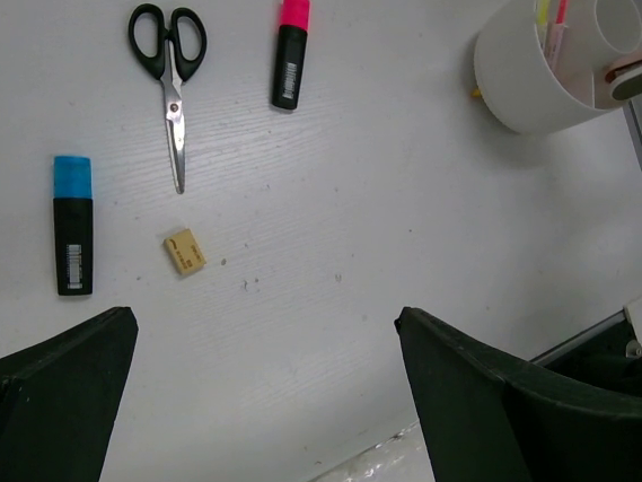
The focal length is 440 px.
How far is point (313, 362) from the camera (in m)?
0.396
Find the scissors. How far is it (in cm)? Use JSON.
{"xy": [182, 69], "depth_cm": 36.9}
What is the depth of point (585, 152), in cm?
53.8
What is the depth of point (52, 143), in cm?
33.7
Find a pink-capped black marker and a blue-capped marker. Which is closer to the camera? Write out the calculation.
Pink-capped black marker: at (287, 87), depth ~ 39.4 cm
Blue-capped marker: at (71, 171), depth ~ 32.7 cm
Compare the depths: 32.7 < 39.4
Closer: blue-capped marker
